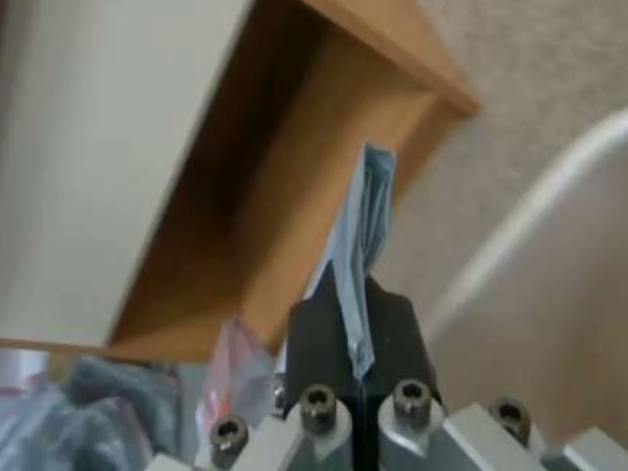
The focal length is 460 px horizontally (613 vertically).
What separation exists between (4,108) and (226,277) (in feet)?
1.322

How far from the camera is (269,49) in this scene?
72.3 cm

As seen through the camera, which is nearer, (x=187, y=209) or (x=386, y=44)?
(x=386, y=44)

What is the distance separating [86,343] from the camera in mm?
529

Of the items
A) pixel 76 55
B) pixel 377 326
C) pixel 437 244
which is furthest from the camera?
pixel 437 244

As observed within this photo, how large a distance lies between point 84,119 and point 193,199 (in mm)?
392

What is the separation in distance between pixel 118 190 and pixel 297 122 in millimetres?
281

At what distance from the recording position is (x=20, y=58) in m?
0.325

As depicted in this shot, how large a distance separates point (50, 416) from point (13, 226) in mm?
611

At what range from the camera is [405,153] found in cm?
54.4

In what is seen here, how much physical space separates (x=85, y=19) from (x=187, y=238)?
400 mm

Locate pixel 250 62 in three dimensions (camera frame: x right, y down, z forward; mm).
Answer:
(-101, -208, 742)

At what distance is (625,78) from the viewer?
0.408 meters

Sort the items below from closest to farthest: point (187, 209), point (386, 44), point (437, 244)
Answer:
point (386, 44)
point (437, 244)
point (187, 209)

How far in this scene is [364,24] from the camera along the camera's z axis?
0.407 meters

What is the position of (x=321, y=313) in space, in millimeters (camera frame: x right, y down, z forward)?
(2, 16, 124)

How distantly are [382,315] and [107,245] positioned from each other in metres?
0.412

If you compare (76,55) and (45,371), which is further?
(45,371)

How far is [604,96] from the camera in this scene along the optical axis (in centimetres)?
41.9

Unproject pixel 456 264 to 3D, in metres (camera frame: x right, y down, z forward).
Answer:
(0.156, 0.024, 0.509)

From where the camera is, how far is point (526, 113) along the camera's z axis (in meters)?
0.473

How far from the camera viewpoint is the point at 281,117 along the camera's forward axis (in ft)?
2.221

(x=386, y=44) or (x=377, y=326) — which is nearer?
(x=377, y=326)
